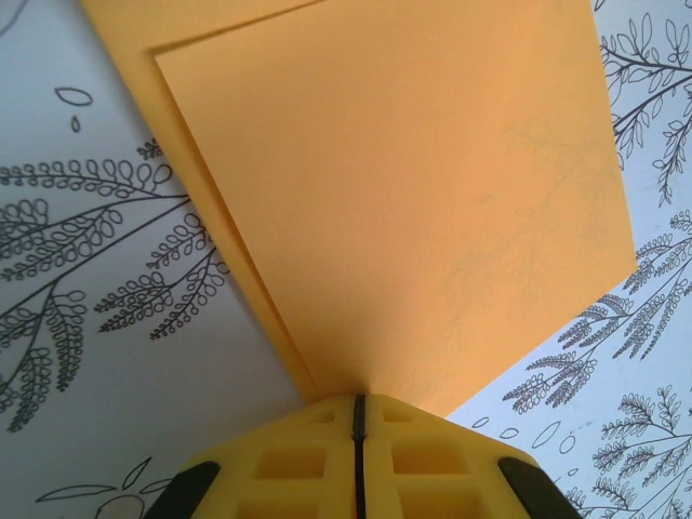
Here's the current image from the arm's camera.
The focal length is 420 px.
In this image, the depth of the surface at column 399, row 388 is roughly 0.096m.
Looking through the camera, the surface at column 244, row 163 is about 0.072m away.
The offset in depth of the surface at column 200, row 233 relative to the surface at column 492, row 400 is -0.037m.
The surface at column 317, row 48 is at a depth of 0.072m.
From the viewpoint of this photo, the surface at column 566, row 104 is 0.098m away.
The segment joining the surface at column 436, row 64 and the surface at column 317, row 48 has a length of 0.025m.
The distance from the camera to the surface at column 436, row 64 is 0.082m.
